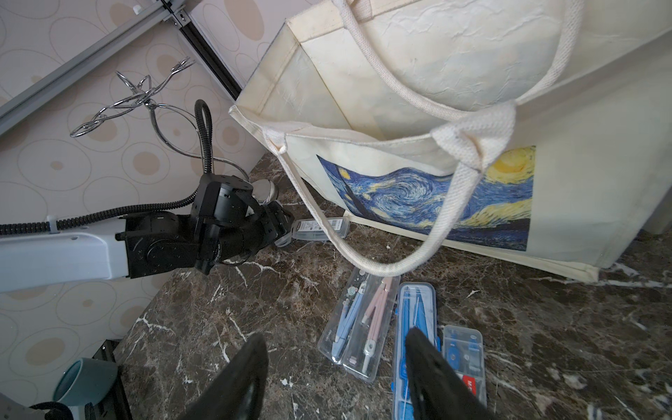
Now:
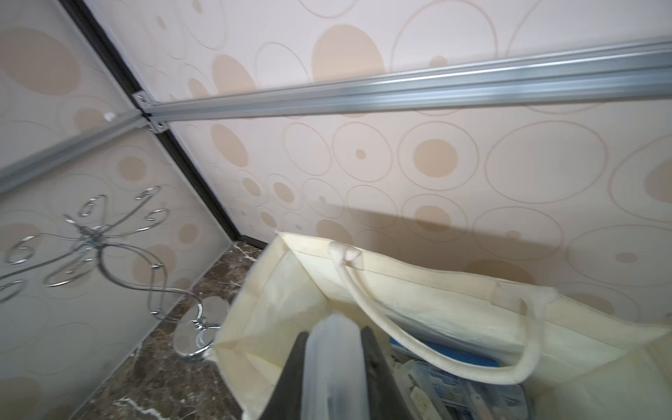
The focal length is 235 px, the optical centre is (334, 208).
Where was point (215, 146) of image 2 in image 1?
[232, 22]
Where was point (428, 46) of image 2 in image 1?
out of view
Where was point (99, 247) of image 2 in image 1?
[150, 107]
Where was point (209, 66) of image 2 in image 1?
out of view
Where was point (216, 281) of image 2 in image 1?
[261, 172]
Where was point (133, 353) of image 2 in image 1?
hidden
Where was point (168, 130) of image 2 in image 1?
[190, 23]
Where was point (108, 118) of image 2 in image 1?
[136, 10]
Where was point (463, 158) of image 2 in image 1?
out of view
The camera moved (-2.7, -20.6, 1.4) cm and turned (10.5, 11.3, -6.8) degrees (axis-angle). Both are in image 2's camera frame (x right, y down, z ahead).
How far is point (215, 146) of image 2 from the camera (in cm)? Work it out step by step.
Same point in image 1: (232, 22)
Lens distortion: small, but non-square pixels can throw off triangulation
Estimated depth ≈ 56.5 cm
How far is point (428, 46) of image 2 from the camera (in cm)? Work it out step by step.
Same point in image 1: out of view, so can't triangulate
Estimated depth ≈ 24.1 cm
